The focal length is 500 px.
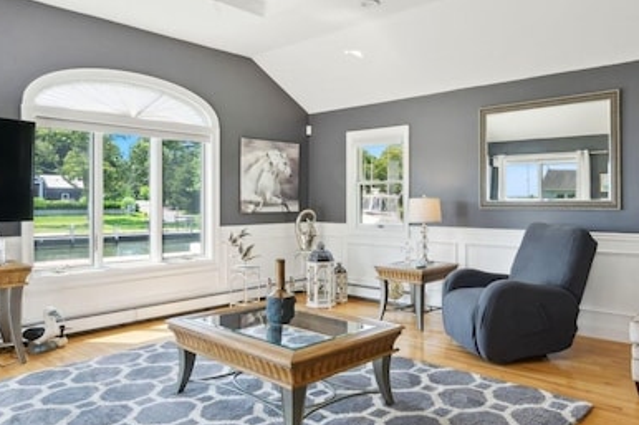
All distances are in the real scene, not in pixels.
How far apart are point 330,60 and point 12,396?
410cm

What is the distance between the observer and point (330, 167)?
257 inches

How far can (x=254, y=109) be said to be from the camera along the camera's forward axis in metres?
6.12

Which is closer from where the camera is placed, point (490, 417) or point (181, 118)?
point (490, 417)

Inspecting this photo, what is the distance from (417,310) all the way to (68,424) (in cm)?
284

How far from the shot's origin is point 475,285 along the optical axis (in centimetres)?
417

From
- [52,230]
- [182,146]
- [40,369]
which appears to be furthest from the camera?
[182,146]

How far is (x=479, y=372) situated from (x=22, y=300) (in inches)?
141

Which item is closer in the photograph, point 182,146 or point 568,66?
point 568,66

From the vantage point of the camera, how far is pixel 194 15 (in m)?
4.72

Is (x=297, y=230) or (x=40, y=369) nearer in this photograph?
(x=40, y=369)

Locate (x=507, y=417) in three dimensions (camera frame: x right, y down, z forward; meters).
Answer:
(1.03, 1.12, 2.66)

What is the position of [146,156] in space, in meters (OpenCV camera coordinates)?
(-1.72, -0.57, 5.32)

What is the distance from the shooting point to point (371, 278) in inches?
240

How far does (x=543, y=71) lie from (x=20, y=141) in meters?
4.50

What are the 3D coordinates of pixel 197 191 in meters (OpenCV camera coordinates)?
(-1.32, -0.24, 5.77)

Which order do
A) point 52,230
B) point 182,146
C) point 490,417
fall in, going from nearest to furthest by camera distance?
point 490,417
point 52,230
point 182,146

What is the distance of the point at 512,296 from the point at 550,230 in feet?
3.14

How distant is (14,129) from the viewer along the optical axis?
4184 mm

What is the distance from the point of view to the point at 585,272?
3.75 metres

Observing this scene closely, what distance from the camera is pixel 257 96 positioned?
616 cm

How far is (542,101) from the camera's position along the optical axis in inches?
179

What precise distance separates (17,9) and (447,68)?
3.84 meters
